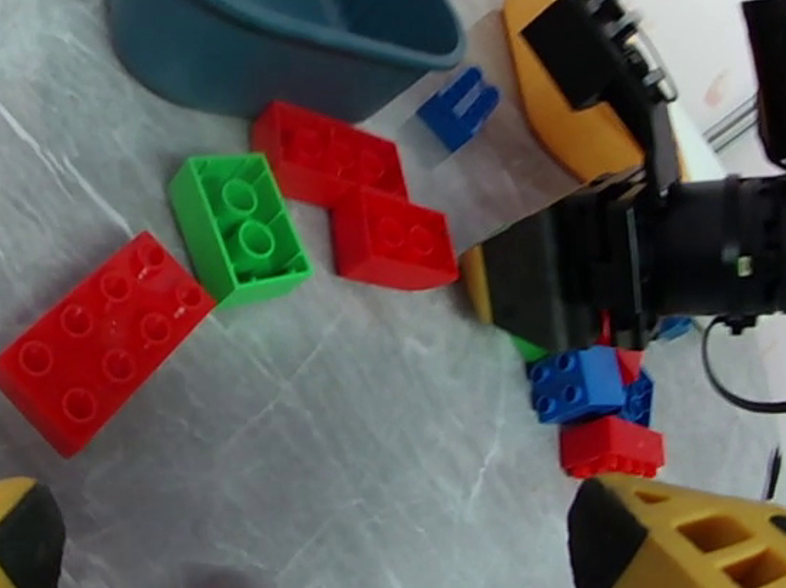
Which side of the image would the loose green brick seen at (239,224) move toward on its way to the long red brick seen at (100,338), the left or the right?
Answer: Left.
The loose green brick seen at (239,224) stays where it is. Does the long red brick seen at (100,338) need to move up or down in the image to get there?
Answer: Up.
